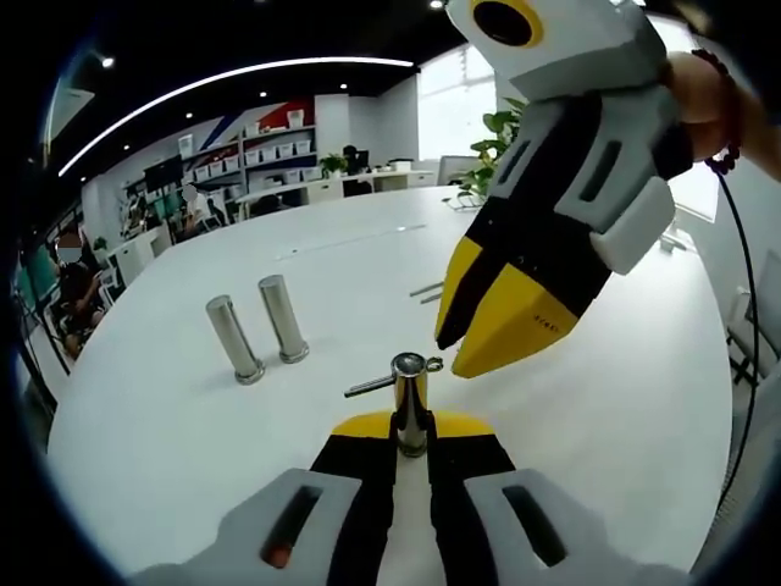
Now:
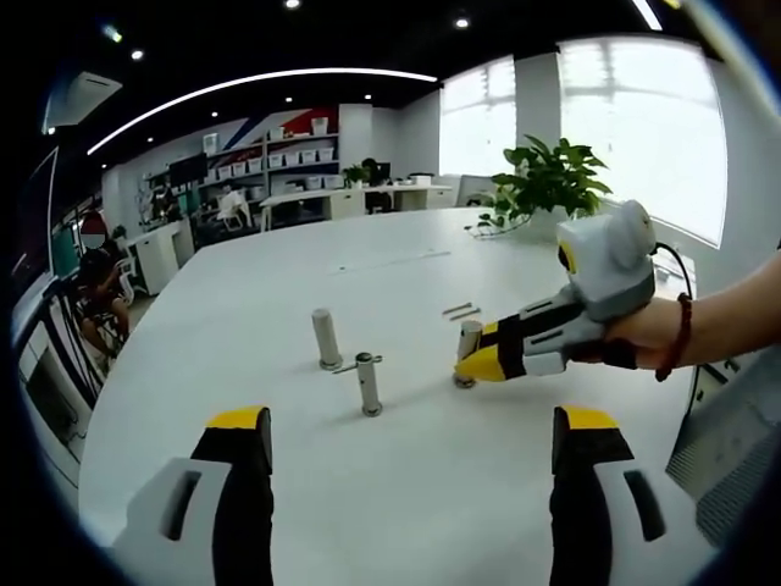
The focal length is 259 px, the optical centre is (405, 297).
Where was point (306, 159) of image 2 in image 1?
[284, 153]
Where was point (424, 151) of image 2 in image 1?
[403, 138]
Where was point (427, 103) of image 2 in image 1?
[404, 88]
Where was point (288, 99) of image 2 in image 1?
[262, 94]
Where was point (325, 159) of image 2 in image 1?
[302, 152]
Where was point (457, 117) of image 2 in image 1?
[435, 101]
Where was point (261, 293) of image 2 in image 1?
[202, 288]
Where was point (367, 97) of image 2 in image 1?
[343, 86]
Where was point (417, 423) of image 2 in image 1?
hidden
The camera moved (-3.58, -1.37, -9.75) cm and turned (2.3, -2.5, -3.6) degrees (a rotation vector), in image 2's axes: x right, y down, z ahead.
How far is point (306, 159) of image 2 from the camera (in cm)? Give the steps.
Match in image 1: (284, 153)
Lens distortion: too large to triangulate
Estimated depth ≈ 422.6 cm
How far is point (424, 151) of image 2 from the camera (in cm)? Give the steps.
Match in image 1: (403, 138)
Lens distortion: too large to triangulate
Estimated depth ≈ 436.4 cm
